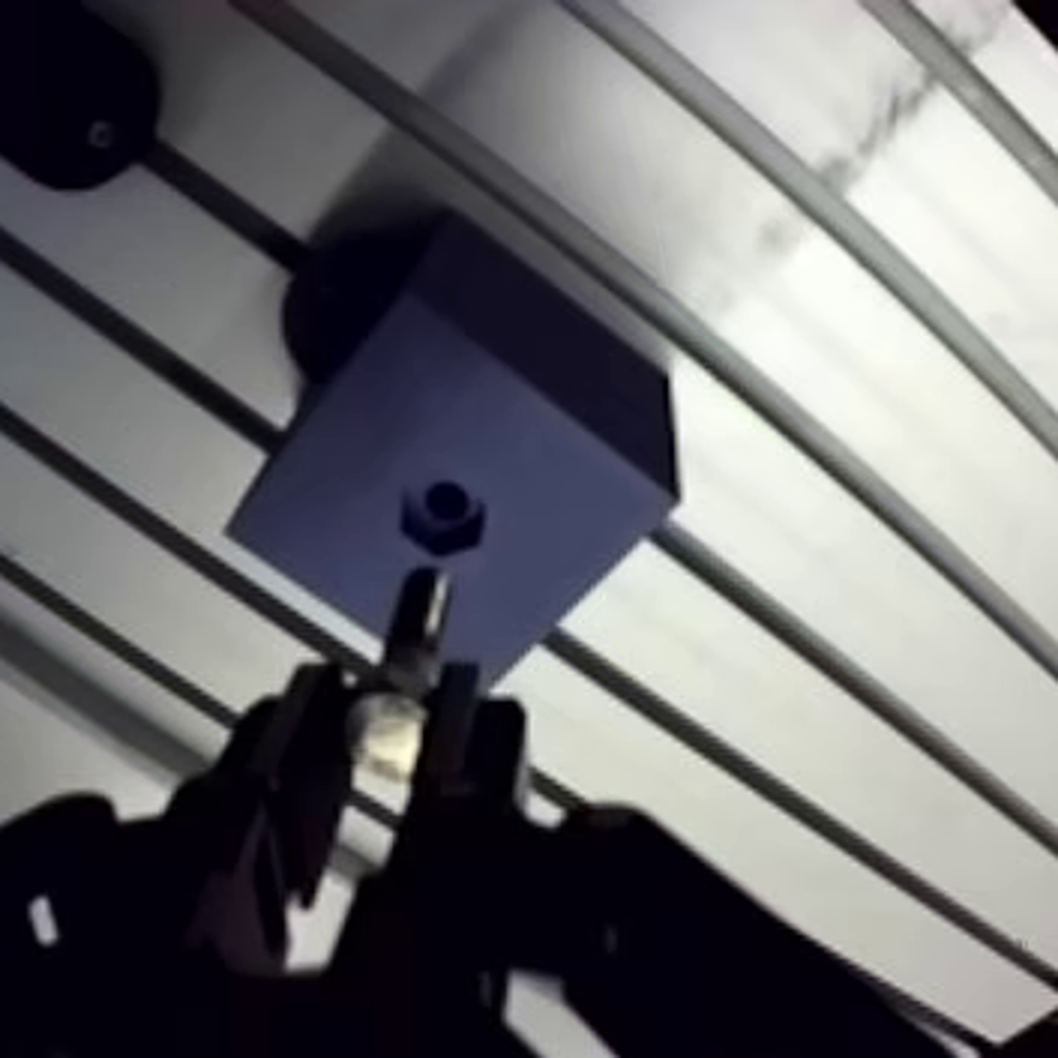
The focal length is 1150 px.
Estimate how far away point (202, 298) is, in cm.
29.6
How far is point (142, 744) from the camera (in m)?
0.38
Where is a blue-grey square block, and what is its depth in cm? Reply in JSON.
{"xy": [493, 397], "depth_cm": 23.6}
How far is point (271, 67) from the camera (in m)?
0.26
